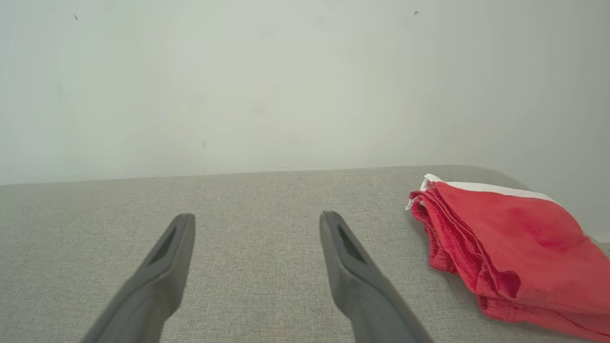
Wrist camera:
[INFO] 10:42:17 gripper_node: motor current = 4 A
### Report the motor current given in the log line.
4 A

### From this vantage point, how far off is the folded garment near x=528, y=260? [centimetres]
24.2 centimetres

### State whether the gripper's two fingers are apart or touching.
Apart

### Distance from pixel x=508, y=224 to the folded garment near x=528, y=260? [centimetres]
4.8 centimetres

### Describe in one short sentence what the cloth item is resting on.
The red and white cloth is resting on a grey surface.

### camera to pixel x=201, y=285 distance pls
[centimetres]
25.1 centimetres

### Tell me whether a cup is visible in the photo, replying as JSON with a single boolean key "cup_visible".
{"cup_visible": false}

